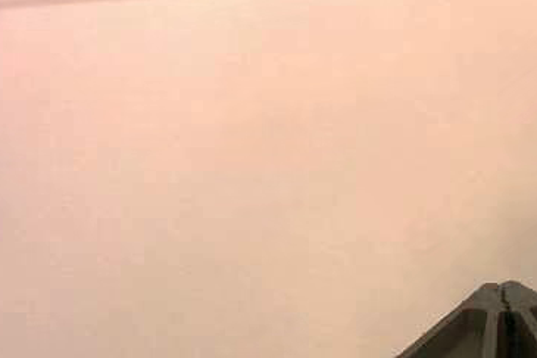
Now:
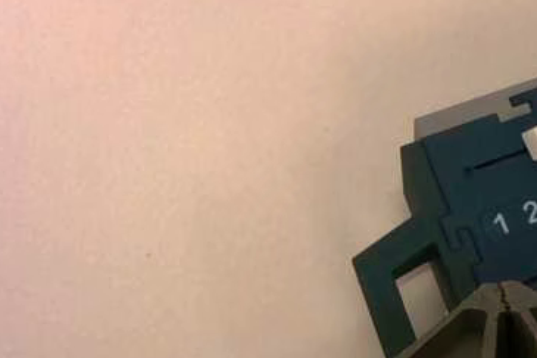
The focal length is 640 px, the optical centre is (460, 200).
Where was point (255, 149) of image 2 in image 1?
[422, 277]
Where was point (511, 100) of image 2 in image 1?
out of view
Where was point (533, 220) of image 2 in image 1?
out of view
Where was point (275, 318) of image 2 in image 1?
out of view
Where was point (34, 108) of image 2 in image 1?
[257, 209]
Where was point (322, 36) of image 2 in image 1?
[491, 198]
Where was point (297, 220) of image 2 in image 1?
hidden
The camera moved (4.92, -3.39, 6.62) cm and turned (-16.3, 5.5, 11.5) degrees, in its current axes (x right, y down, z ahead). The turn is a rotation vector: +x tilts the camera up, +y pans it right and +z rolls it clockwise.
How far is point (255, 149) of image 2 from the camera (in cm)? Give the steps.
Match in image 1: (422, 277)
Lens distortion: small
With the camera's turn undone = (422, 277) rotated by (16.3, -5.5, -11.5) degrees = (357, 107)
Parallax in x = 357 - 255 = 102 px
Pixels from centre = 357 - 460 = -103 px
Depth = (focal length * move right - pixels from centre * move ahead) / parallax = (640 * 4.92 - (-103) * 6.62) / 102 = (3148.8 - (-681.86)) / 102 = 3830.66 / 102 = 37.6 cm
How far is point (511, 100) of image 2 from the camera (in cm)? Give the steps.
Match in image 1: out of view, so can't triangulate
Estimated depth ~ 29.6 cm
